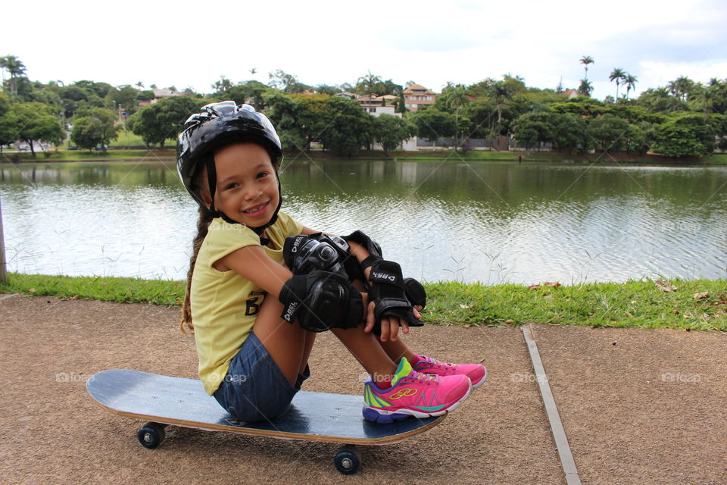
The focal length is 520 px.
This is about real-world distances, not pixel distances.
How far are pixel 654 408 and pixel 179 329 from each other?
3.53 meters

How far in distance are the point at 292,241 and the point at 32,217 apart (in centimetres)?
1767

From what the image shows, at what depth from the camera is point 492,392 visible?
10.6 feet

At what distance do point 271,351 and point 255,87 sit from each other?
1629 inches

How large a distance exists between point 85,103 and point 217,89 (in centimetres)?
3501

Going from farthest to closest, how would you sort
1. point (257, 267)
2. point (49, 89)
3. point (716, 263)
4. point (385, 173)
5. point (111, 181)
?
point (49, 89), point (385, 173), point (111, 181), point (716, 263), point (257, 267)

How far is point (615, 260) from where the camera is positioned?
12.4m

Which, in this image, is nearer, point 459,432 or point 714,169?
point 459,432

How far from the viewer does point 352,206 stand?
19.2 meters

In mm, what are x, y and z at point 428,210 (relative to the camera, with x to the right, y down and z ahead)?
(2358, -1172, 19031)

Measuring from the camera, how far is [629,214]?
18797 mm

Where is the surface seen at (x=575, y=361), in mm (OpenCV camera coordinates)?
(1487, 830, 3658)

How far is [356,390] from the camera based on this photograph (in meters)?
3.29

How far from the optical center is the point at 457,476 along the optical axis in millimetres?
2375

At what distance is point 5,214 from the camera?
1730 cm

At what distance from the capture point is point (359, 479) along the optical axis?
91.9 inches

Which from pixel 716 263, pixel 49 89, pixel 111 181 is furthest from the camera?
pixel 49 89

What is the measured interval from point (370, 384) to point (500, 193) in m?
23.3

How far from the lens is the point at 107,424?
287cm

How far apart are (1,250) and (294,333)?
485cm

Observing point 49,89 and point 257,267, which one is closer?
point 257,267

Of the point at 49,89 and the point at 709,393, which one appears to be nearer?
the point at 709,393

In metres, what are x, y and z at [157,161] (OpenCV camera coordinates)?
(-18.07, -7.16, 45.94)
